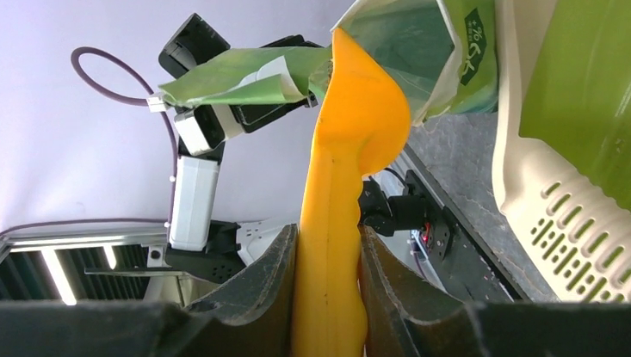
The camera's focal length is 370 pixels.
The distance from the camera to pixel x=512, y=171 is 27.7 cm.
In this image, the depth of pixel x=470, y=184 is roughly 51.4 cm.
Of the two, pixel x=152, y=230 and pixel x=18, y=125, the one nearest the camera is pixel x=18, y=125.
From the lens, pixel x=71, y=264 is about 103.6 cm away.
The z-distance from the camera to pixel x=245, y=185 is 94.5 cm.
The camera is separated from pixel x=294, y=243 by 12.0 cm.
